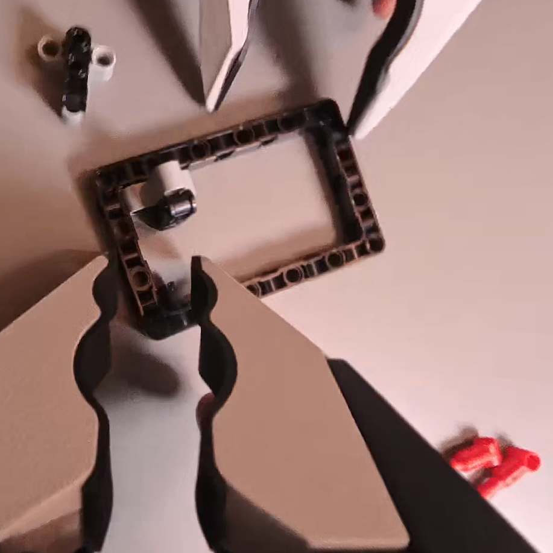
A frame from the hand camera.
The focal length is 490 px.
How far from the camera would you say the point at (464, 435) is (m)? Approx. 0.200 m.
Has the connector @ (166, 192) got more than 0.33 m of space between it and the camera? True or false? False.
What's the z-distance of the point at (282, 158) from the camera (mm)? Approx. 178 mm.
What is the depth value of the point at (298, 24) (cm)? Approx. 18.5 cm.
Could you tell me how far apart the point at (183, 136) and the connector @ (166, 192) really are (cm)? Approx. 3.7 cm.
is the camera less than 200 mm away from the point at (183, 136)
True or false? True.
